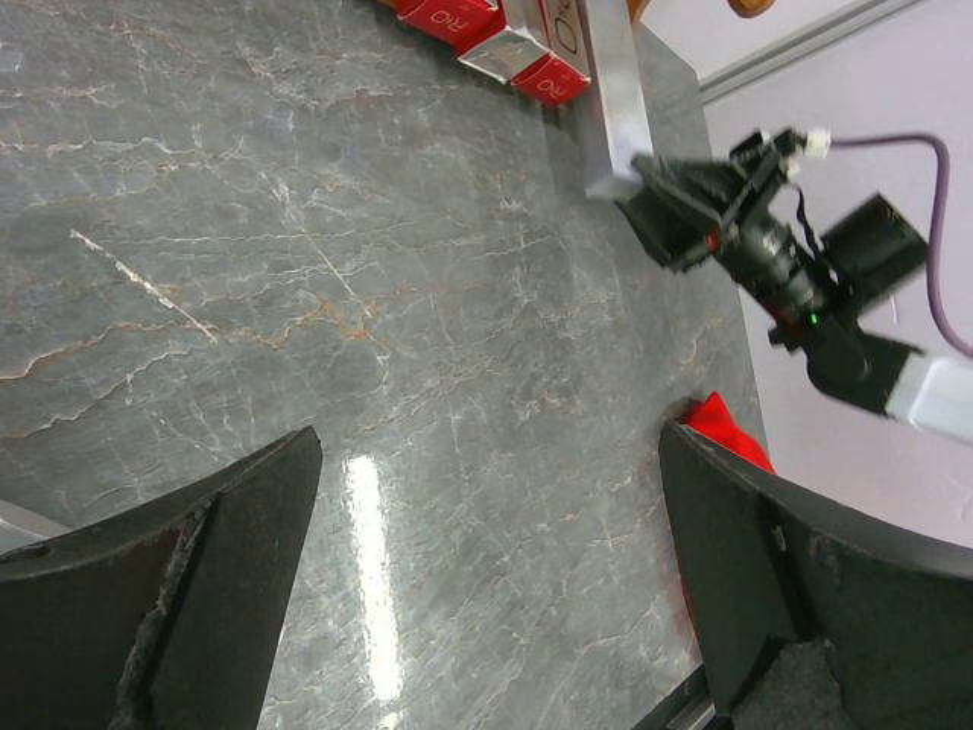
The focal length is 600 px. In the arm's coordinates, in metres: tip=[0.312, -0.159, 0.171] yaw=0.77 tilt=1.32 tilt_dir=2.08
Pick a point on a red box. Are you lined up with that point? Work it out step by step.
Red box: pixel (450, 22)
Spot straight below the gripper: (222, 495)
Offset right in the image ≈ 0.073 m
Offset up in the image ≈ 0.286 m
Image right, in the arm's axes = (cos(yaw), sin(yaw)) = (cos(0.77), sin(0.77)) = (0.718, 0.696)
Image up, in the arm's axes = (-sin(yaw), cos(yaw)) = (-0.696, 0.718)
Move = offset right * image right + offset up * image up = 0.073 * (0.718, 0.696) + 0.286 * (-0.696, 0.718) = (-0.147, 0.256) m
New position = tip + move = (0.312, -0.159) + (-0.147, 0.256) = (0.165, 0.097) m
Length of the move = sqrt((-0.147)^2 + 0.256^2) = 0.295 m
Lined up (within 0.02 m)? 0.295 >= 0.02, so no
